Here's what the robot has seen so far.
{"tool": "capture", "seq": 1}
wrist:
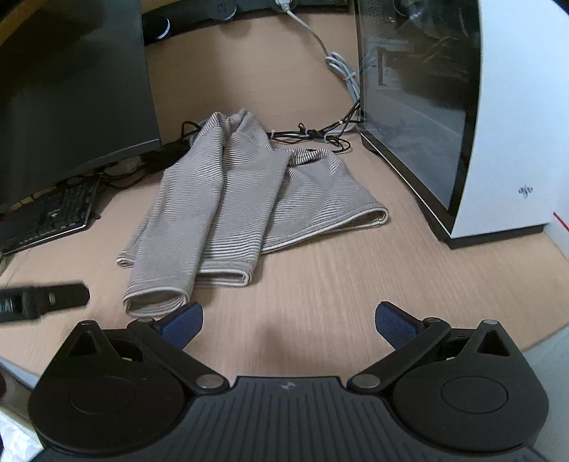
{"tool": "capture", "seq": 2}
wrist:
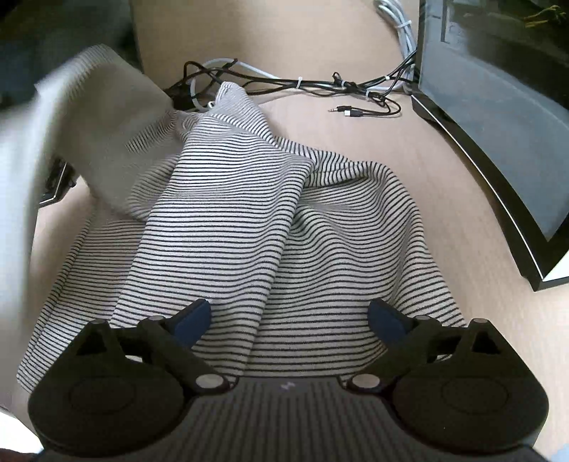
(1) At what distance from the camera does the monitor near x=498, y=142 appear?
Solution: 180 mm.
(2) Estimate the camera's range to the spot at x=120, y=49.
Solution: 202 mm.
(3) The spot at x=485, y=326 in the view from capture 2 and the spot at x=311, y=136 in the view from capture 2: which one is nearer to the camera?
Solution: The spot at x=485, y=326 in the view from capture 2.
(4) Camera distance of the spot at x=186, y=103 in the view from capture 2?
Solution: 382 mm.
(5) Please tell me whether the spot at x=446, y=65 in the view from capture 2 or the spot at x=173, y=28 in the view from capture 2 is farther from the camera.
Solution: The spot at x=173, y=28 in the view from capture 2.
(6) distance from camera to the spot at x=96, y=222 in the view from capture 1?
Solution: 392 mm.
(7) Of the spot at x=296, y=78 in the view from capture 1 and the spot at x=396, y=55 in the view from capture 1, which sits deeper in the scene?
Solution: The spot at x=296, y=78 in the view from capture 1.
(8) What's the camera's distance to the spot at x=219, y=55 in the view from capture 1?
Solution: 460 mm.
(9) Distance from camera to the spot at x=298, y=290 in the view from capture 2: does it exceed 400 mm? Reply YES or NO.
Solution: NO.
